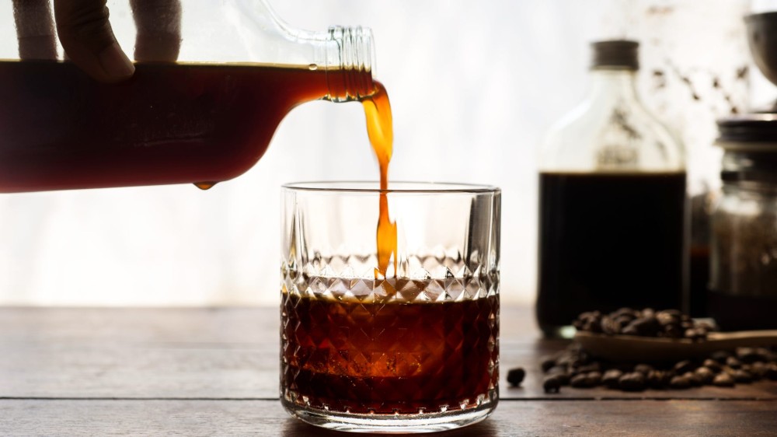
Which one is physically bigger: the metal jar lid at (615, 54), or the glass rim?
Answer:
The glass rim wins.
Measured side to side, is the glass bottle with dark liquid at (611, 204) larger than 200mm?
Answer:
No.
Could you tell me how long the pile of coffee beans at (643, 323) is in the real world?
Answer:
I'd put the pile of coffee beans at (643, 323) at 67mm.
